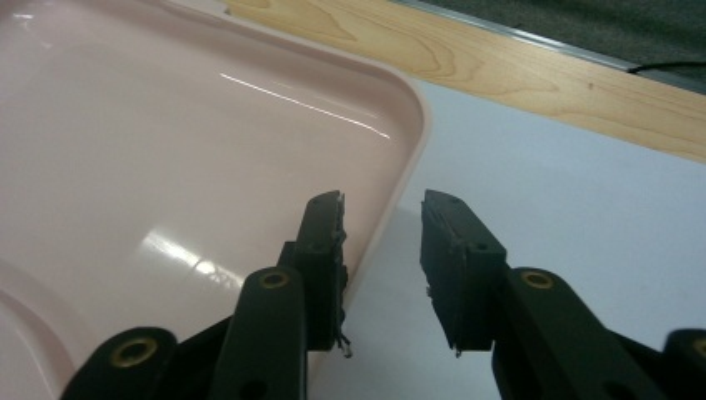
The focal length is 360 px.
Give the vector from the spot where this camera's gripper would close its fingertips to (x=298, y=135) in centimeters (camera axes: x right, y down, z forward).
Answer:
(-3.6, -3.9, 7.2)

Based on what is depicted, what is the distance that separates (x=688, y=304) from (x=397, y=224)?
0.508 ft

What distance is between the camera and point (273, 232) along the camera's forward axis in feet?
0.58

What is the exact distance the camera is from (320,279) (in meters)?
0.07

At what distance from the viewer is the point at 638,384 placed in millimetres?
47

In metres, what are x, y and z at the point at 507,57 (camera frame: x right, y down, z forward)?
(0.115, -0.106, 0.268)

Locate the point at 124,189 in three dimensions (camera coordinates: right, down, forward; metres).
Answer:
(-0.123, -0.006, 0.193)

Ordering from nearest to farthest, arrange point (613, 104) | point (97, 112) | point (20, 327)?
point (20, 327) → point (97, 112) → point (613, 104)

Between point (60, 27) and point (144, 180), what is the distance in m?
0.12

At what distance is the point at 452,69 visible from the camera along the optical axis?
0.881 feet

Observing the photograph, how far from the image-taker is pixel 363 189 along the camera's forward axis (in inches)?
6.97

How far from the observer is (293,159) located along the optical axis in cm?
18.3

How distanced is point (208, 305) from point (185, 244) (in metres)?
0.03

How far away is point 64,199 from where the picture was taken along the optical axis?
0.20 meters

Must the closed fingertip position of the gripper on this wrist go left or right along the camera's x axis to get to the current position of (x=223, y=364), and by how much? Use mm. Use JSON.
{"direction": "left", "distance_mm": 27}

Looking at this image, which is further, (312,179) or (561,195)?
(561,195)

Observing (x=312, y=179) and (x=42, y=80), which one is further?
(x=42, y=80)

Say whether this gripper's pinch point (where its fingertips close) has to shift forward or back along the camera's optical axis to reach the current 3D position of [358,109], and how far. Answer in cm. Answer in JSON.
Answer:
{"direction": "forward", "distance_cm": 6.6}

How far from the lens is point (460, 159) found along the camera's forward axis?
0.732 ft

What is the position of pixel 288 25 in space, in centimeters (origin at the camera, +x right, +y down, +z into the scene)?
(-5.2, -14.3, 29.7)

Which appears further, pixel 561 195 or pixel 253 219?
pixel 561 195

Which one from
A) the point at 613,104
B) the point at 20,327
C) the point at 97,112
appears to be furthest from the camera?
the point at 613,104

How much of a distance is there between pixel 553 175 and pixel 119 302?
0.25 m

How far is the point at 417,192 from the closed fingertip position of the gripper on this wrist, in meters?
0.11

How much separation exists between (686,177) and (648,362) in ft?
0.69

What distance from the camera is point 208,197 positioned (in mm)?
187

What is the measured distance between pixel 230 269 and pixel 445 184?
0.428 ft
